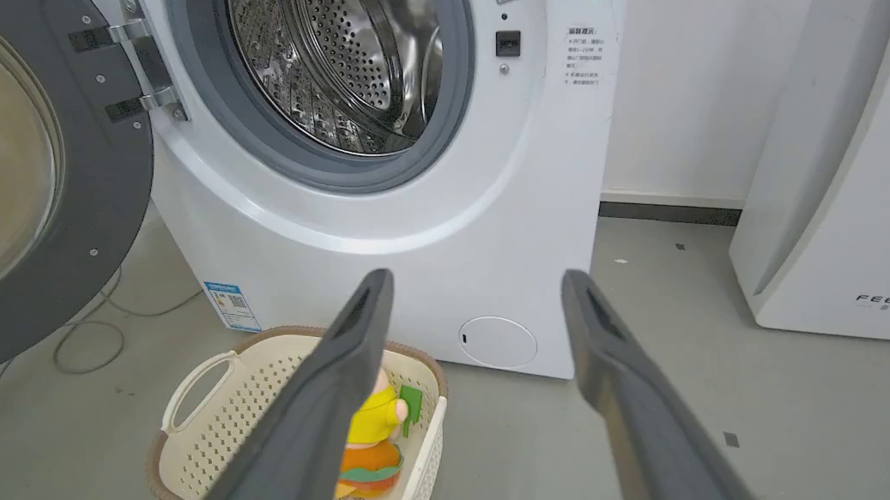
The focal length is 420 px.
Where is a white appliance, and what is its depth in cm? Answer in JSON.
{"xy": [369, 93], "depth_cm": 82.9}
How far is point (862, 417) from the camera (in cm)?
56.9
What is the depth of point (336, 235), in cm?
56.9
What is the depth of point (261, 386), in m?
0.576
